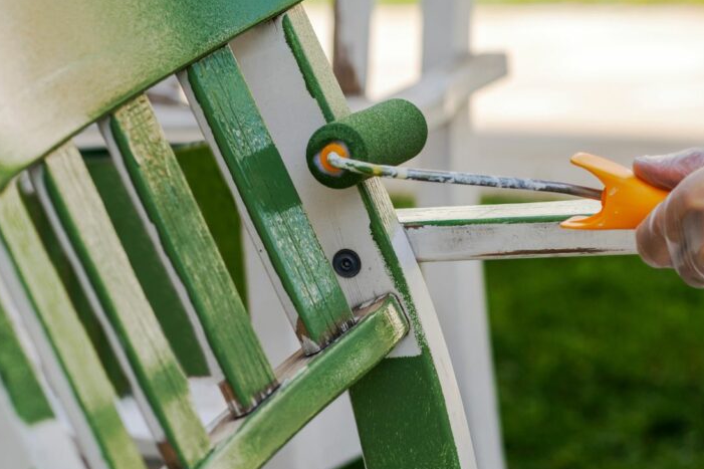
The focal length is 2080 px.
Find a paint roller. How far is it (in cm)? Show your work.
Pixel: (409, 136)
Endpoints: (312, 136), (655, 204)
Apparent span = √((655 - 312)² + (204 - 136)²) = 350 px
True span ≈ 25.3 cm
Depth = focal length × true span / apparent span = 2080 × 25.3 / 350 = 150.4 cm
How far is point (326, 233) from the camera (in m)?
1.51
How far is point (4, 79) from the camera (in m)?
1.20
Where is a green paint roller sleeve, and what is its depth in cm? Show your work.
Pixel: (369, 141)
Endpoints: (307, 165), (424, 118)
Apparent span = √((424 - 307)² + (165 - 118)²) = 126 px
True span ≈ 8.9 cm
Depth = focal length × true span / apparent span = 2080 × 8.9 / 126 = 146.9 cm
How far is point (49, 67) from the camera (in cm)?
123.9
